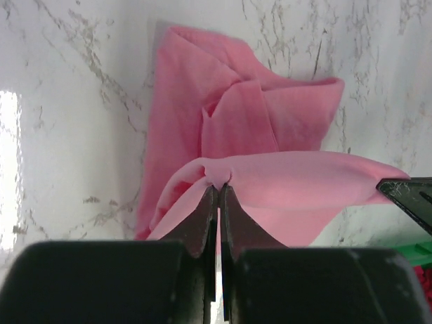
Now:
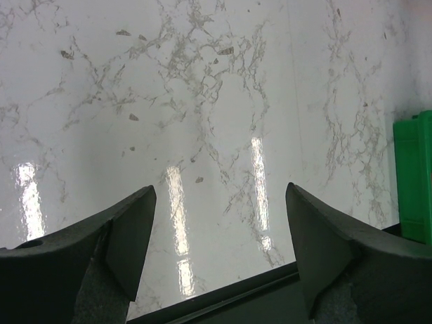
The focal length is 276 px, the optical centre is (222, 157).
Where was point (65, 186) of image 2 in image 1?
out of view
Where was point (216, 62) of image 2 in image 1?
hidden
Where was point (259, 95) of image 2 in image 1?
hidden
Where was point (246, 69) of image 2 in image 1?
hidden
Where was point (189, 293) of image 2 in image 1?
out of view
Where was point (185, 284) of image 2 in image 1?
out of view
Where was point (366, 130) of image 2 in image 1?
hidden
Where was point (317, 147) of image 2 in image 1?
hidden
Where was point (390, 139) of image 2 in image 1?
hidden
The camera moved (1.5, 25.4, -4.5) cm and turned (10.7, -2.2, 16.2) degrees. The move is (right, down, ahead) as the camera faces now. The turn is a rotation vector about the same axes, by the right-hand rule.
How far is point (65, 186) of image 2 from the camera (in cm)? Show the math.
Match in image 1: out of view, so can't triangulate
Depth by eye ≈ 26.7 cm
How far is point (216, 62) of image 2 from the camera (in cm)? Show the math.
Match in image 1: hidden, so can't triangulate
Depth by eye ≈ 34.7 cm
